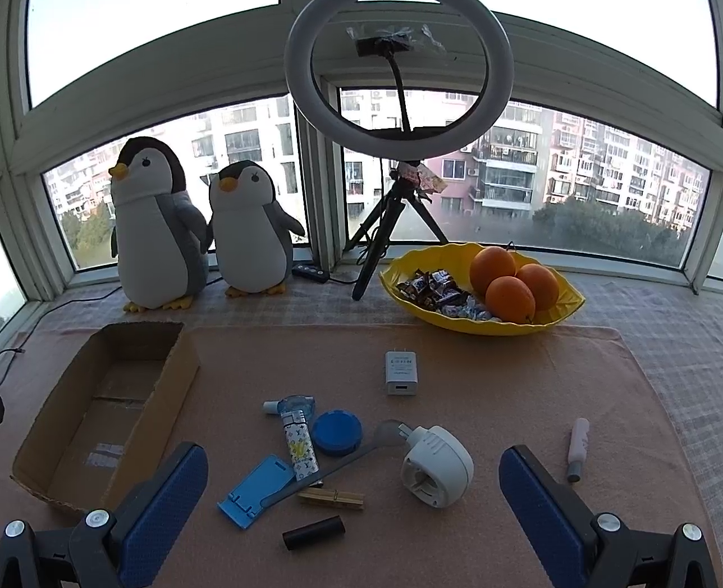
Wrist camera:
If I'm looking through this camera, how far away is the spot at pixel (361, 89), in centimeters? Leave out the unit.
48
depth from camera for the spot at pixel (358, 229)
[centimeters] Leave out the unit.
57
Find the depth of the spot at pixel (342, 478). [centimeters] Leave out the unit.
28
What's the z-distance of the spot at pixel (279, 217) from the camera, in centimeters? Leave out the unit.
51
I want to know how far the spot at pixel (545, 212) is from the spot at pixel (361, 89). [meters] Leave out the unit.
0.40
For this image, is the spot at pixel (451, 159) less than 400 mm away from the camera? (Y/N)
N
